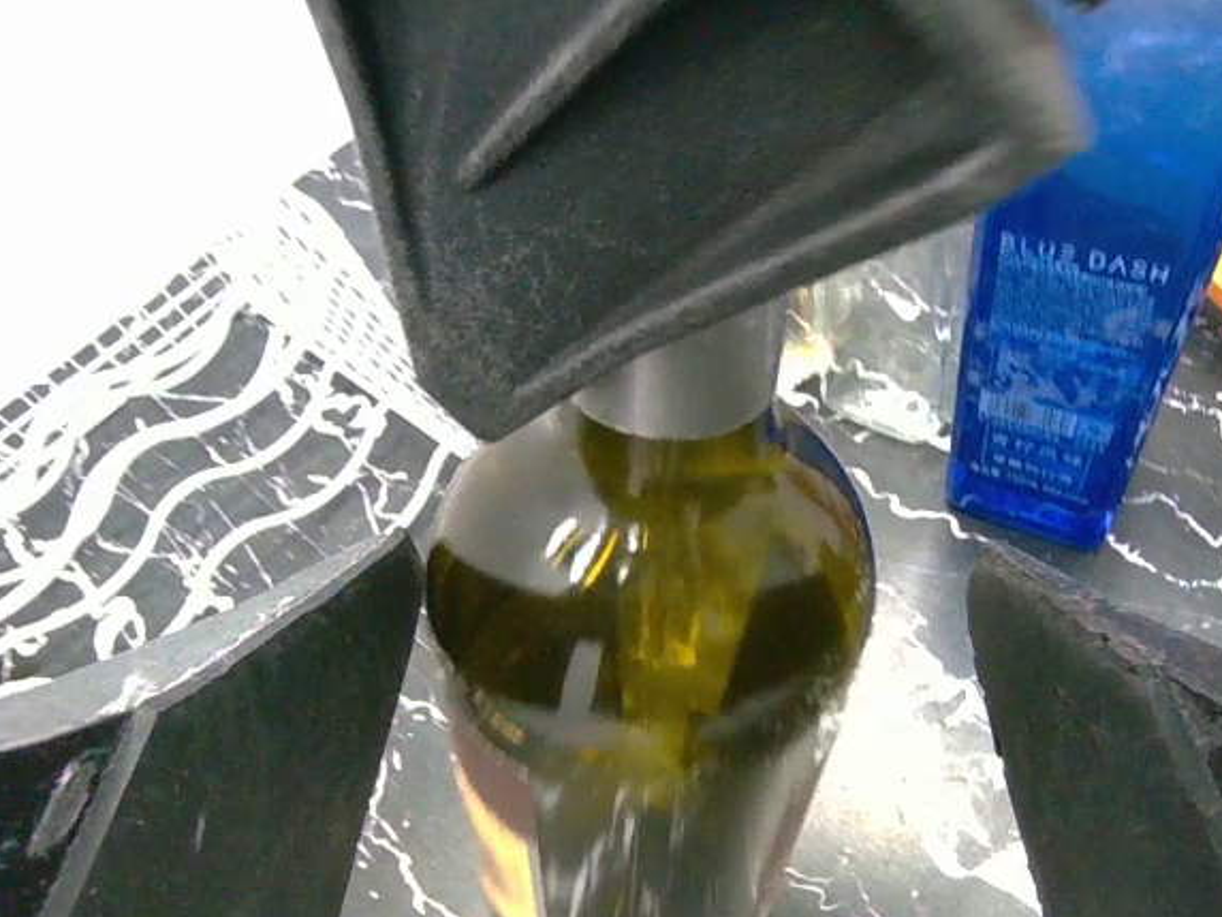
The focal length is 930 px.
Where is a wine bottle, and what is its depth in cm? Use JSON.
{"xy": [650, 614], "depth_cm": 12.3}
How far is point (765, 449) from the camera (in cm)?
12.7
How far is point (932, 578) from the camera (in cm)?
34.2
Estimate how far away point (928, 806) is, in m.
0.30
